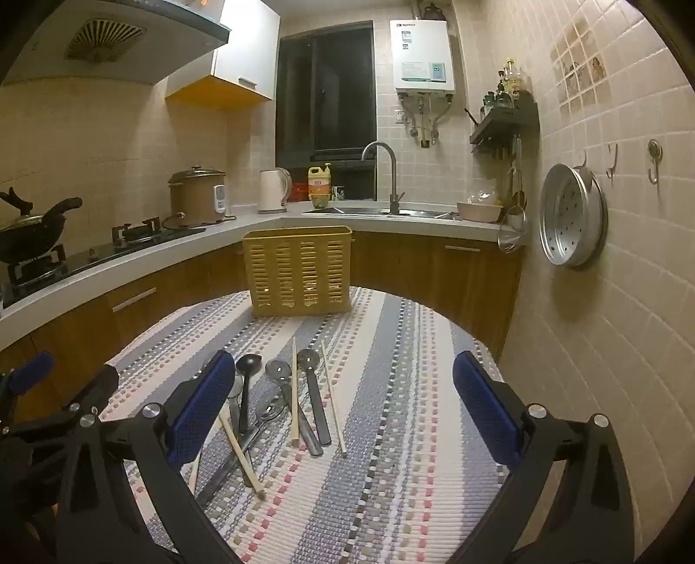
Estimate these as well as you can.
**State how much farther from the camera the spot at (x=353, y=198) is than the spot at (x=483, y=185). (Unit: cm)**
58.5 centimeters.

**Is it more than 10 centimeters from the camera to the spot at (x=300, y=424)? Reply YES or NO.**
YES.

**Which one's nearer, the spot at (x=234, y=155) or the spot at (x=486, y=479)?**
The spot at (x=486, y=479).

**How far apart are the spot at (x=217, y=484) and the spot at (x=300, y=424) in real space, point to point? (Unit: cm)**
11.3 centimeters.

